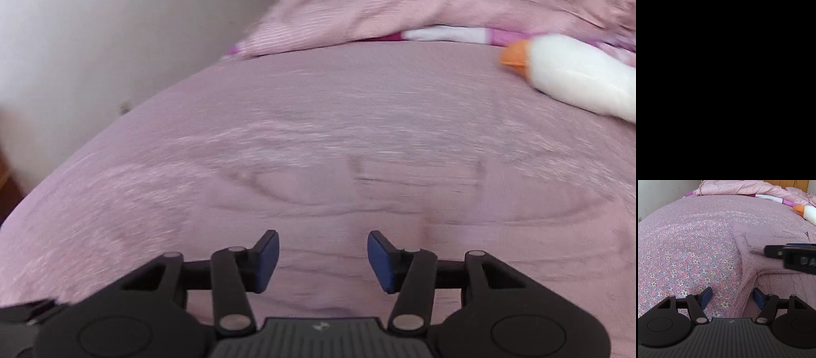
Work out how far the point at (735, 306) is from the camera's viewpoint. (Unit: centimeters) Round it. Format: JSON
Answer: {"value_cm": 13}
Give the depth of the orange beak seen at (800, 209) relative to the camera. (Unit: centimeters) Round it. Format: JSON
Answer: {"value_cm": 48}
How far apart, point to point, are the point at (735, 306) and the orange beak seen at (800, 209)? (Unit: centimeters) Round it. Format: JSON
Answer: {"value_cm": 76}
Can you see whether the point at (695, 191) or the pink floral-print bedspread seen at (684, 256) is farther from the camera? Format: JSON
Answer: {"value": "point at (695, 191)"}
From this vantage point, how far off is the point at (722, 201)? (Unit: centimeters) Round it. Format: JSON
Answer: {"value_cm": 54}
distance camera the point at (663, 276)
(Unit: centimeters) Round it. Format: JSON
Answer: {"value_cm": 18}
